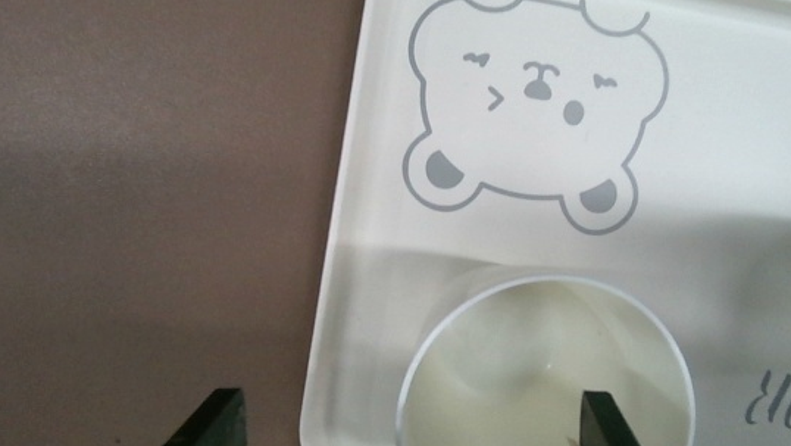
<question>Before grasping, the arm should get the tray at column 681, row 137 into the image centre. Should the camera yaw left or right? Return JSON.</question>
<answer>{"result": "right"}</answer>
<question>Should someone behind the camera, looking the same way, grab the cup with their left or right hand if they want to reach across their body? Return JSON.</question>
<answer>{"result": "left"}</answer>
